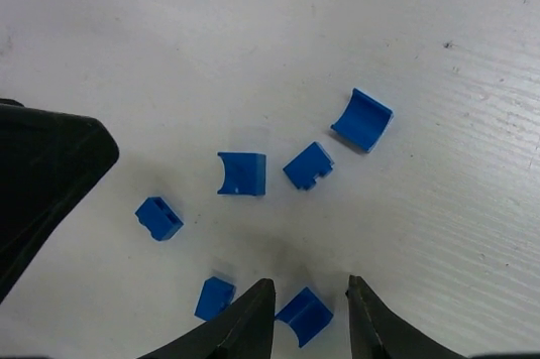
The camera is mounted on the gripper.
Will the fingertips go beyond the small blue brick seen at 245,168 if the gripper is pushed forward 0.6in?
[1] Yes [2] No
2
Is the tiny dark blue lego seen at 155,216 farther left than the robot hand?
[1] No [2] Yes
2
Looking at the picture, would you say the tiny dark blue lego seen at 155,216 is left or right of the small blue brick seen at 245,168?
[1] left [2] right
1
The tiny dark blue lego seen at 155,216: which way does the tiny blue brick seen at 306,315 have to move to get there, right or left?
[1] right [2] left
2
